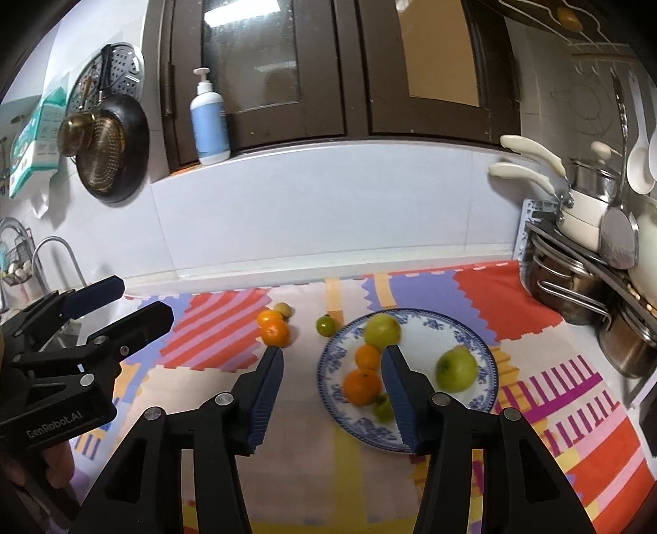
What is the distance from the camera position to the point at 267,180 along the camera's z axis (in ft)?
1.23

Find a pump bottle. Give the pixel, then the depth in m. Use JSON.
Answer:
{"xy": [210, 123], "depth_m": 0.323}

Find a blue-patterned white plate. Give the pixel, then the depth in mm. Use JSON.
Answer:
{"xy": [472, 337], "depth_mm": 298}

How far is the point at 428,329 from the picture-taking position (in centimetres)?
33.3

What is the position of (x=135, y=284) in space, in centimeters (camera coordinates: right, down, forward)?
(-45.2, 0.3, 45.5)

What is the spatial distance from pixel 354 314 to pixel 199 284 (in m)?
0.31

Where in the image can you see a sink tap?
[53,238]

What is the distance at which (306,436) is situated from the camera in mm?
223

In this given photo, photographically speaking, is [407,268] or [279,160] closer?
[279,160]

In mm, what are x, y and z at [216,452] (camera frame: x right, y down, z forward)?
(-32, 46, 53)

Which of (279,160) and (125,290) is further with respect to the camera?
(125,290)

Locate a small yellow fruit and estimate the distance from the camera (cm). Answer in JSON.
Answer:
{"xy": [282, 309], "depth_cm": 38.3}

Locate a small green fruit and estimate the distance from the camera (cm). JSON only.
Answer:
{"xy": [384, 409], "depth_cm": 22.2}

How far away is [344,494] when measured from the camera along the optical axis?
0.543 ft

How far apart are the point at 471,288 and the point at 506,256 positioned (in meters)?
0.13

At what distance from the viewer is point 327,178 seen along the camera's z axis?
0.38 meters

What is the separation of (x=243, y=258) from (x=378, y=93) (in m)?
0.40

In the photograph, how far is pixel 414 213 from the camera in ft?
1.35

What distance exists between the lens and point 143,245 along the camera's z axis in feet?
1.38

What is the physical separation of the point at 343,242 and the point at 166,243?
0.35m

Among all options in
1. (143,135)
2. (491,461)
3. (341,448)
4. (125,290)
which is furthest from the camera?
(125,290)

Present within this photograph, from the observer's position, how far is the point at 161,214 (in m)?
0.39
